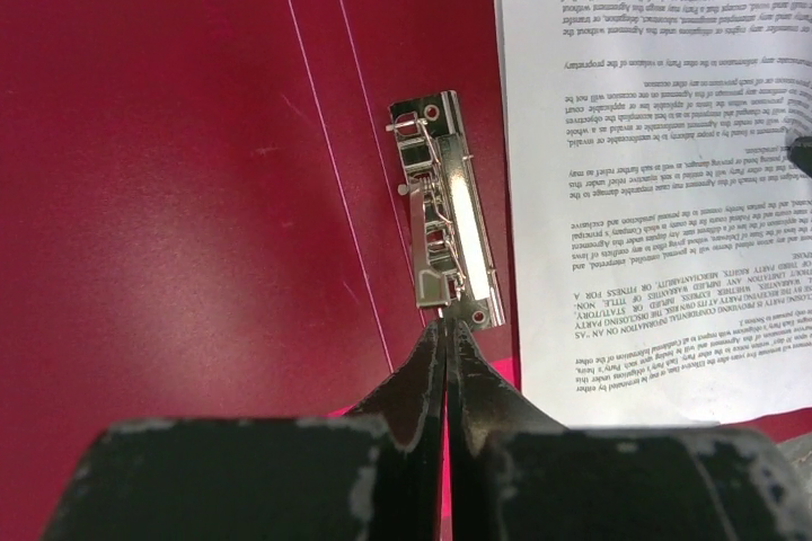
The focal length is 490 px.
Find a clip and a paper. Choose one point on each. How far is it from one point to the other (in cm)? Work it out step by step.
Clip: pixel (457, 284), depth ≈ 20.5 cm
Paper: pixel (715, 309), depth ≈ 23.6 cm
Offset in the image plane ≈ 12.6 cm
Depth offset = 23.6 - 20.5 = 3.1 cm
Distance = sqrt(offset in the image plane^2 + depth offset^2) = sqrt(12.6^2 + 3.1^2) = 13.0 cm
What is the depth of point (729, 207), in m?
0.23
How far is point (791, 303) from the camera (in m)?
0.24
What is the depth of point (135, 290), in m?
0.19
